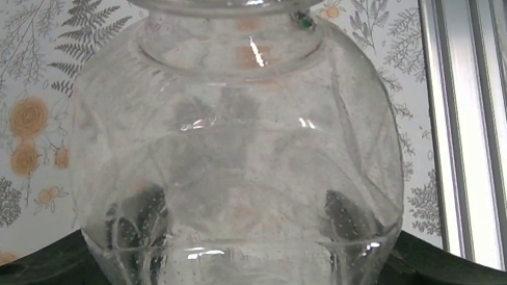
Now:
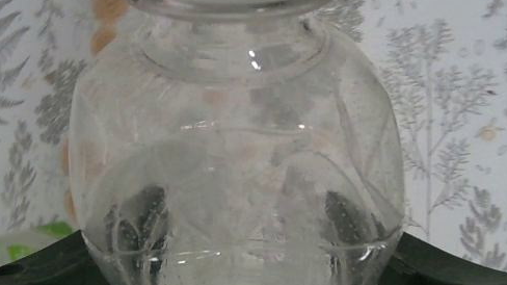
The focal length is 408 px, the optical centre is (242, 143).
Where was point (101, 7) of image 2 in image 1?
[19, 125]
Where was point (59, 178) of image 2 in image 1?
out of view
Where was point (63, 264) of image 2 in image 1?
on the gripper
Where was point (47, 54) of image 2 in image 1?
out of view
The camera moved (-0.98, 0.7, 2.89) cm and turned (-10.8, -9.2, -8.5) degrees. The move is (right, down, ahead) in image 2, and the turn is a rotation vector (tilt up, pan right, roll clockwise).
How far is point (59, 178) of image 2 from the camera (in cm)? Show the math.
Same point in image 1: out of view, so can't triangulate
Estimated depth ≈ 38.2 cm
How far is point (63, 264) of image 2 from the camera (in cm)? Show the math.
Same point in image 1: it moves with the camera, so can't triangulate
Estimated depth ≈ 8.0 cm
